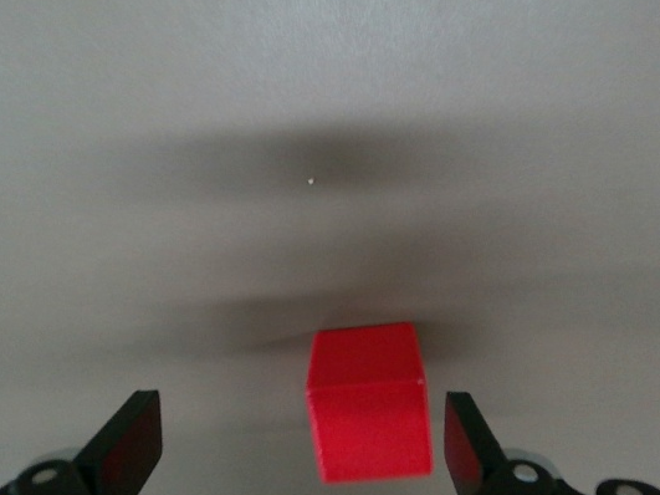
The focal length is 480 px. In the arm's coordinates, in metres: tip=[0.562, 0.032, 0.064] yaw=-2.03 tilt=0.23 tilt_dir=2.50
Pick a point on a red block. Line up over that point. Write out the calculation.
Red block: at (364, 388)
Going straight down, the gripper lands at: (319, 301)
Error right in the image ≈ 0.021 m
Error up in the image ≈ -0.016 m
Image right, in the arm's axes = (cos(yaw), sin(yaw)) = (cos(-2.03), sin(-2.03)) = (-0.443, -0.896)
Image up, in the arm's axes = (-sin(yaw), cos(yaw)) = (0.896, -0.443)
Move = error right · image right + error up · image up = 0.021 · (-0.443, -0.896) + (-0.016) · (0.896, -0.443) = (-0.024, -0.012) m
New position = tip + move = (0.562, 0.032) + (-0.024, -0.012) = (0.538, 0.020) m
Distance to move = √((-0.024)² + (-0.012)²) = 0.027 m
Lined up to begin with (within 0.02 m)? 0.027 ≥ 0.02, so no
